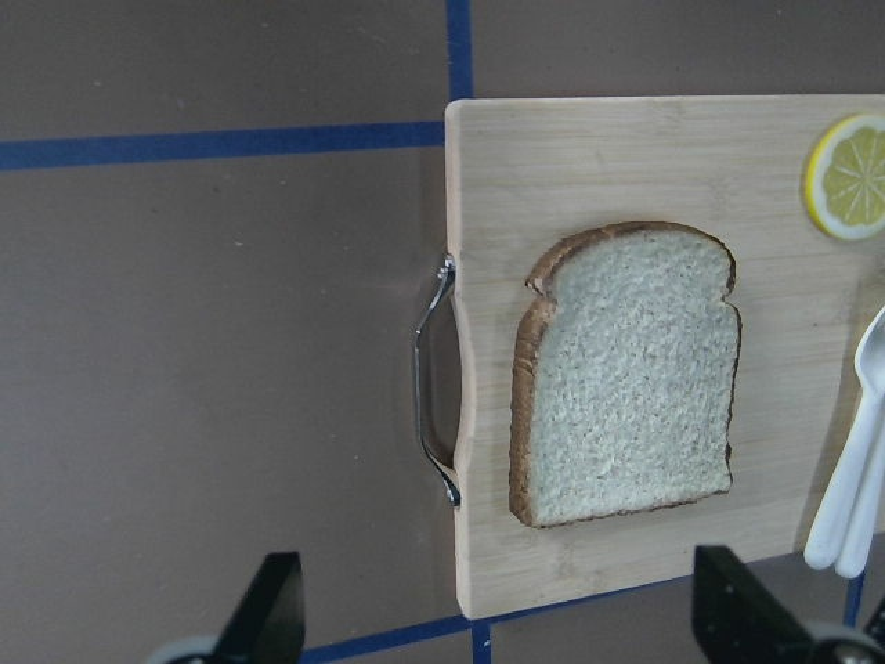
1. Which side would I find the bread on relative to my fingers, left or right? Reply in plain English.
To grasp the bread, the jaws have to slide right.
2. Checking: how far is the bread from my camera right now? Roughly is fine. Reply in plain English.
The distance from the camera to the bread is 28 centimeters.
